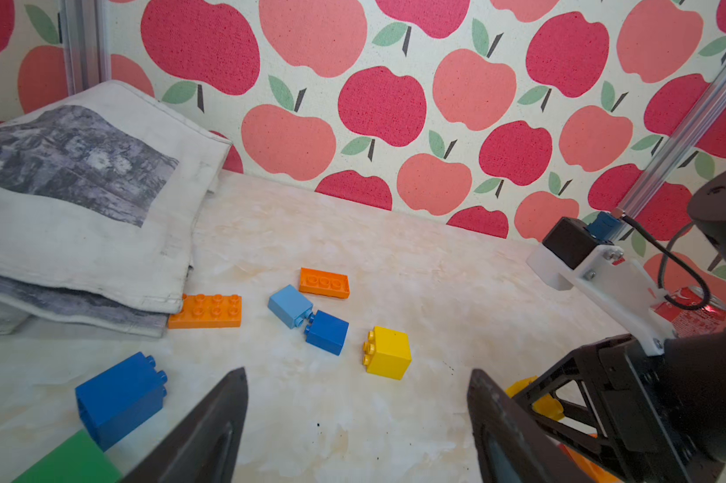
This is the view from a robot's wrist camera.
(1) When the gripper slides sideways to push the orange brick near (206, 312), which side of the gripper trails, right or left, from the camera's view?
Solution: right
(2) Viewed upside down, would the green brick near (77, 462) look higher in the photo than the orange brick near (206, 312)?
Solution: yes
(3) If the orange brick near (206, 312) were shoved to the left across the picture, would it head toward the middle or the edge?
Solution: the edge
